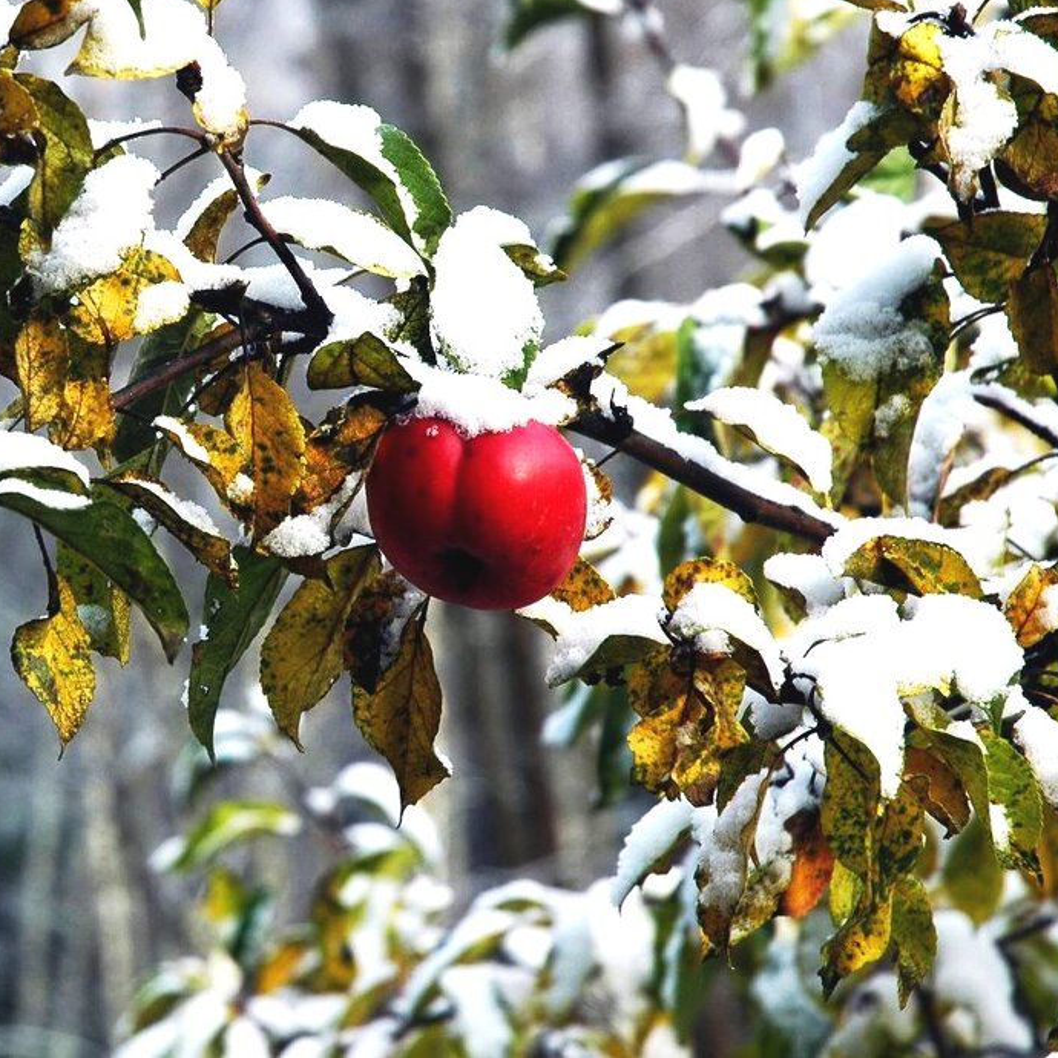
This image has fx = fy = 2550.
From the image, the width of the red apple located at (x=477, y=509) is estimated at 2.8 inches.
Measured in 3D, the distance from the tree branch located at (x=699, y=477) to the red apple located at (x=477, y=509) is 5.2 inches.
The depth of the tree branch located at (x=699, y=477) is 35.6 inches.
